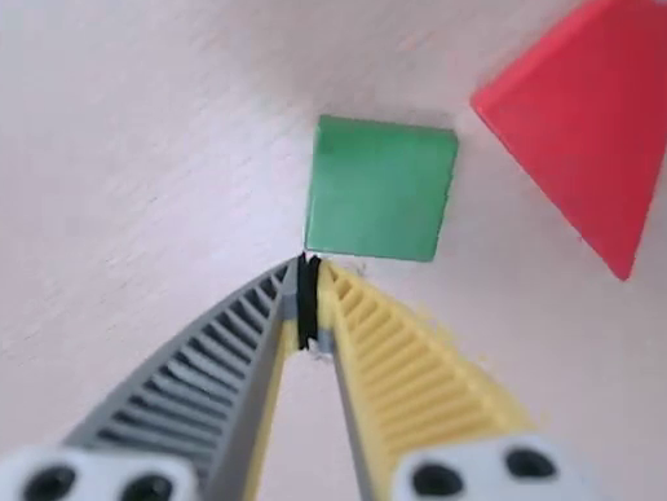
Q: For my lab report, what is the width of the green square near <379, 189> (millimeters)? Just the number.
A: 35
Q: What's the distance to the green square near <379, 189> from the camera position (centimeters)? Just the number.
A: 14.9
